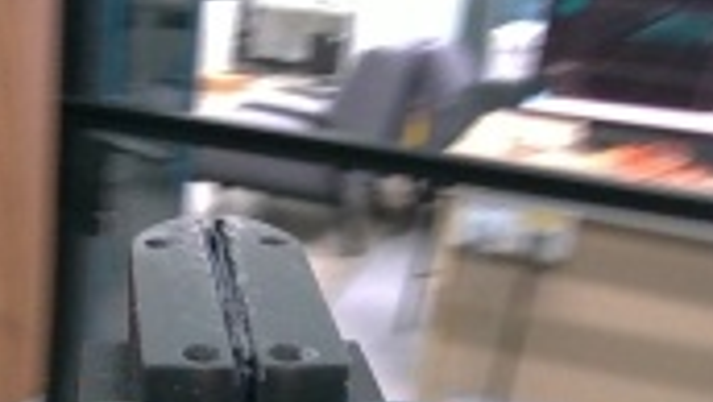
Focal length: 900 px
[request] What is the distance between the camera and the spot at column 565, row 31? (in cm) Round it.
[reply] 175 cm
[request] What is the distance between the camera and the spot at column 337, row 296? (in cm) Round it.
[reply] 293 cm
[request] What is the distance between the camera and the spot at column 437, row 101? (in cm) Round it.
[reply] 332 cm
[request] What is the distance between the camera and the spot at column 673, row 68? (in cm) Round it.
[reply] 174 cm
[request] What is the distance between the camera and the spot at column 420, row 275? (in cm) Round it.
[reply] 322 cm
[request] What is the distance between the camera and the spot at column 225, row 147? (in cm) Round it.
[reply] 117 cm
